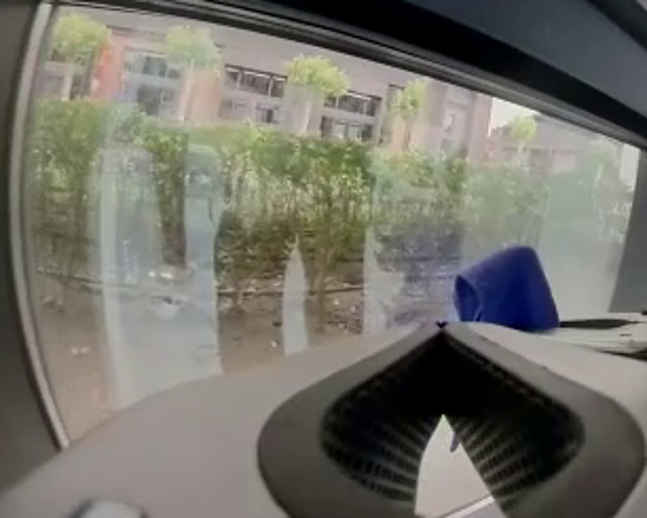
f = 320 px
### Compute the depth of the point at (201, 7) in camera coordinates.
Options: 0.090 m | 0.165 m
0.165 m

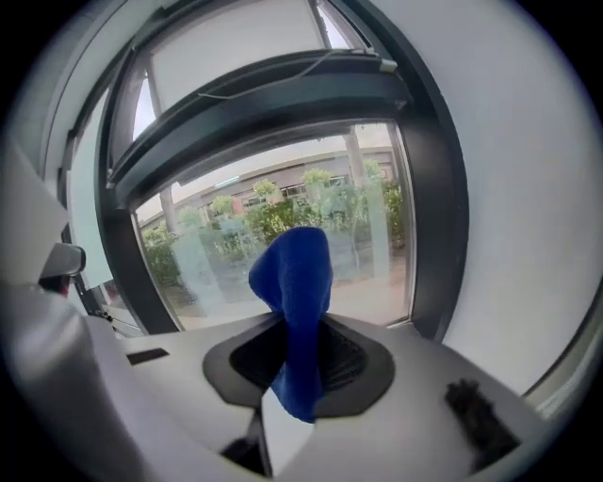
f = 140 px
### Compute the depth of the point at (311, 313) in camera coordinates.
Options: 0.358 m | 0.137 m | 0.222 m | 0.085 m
0.085 m

